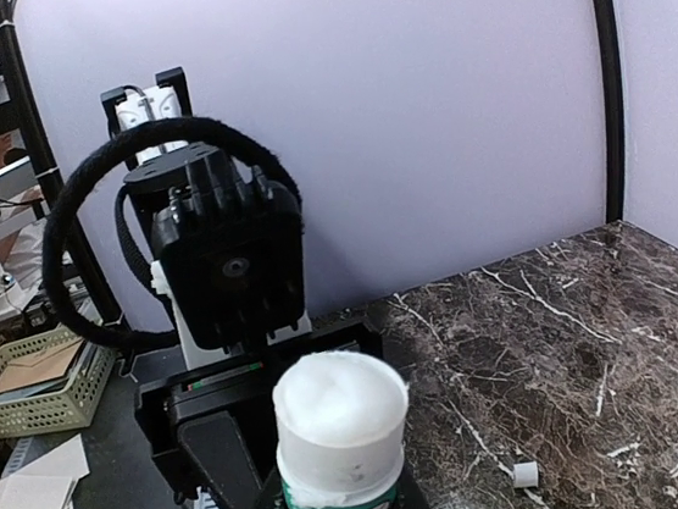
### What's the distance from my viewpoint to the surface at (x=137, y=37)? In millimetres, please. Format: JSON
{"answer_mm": 503}

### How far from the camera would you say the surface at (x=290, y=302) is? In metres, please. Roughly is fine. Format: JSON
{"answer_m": 0.12}

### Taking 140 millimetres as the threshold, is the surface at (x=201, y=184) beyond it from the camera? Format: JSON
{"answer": false}

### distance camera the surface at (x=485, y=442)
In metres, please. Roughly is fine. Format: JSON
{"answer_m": 0.39}

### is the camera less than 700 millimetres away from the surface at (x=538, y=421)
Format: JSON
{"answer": true}

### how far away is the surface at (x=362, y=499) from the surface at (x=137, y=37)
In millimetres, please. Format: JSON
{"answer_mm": 639}

